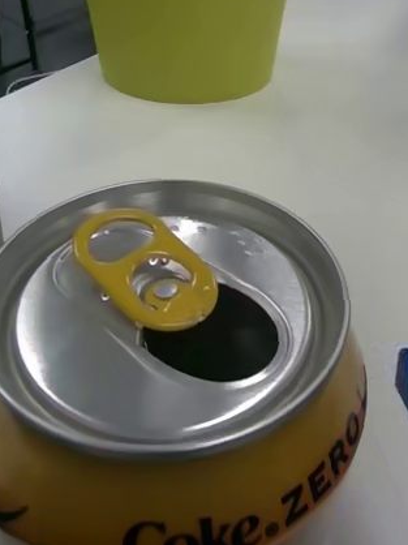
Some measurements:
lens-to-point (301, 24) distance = 0.59m
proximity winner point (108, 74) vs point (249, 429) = point (249, 429)
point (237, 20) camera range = 0.37m
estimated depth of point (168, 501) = 0.07m
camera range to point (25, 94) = 0.42m
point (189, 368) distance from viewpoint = 0.07m
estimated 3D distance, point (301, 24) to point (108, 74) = 0.28m
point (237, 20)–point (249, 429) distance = 0.37m
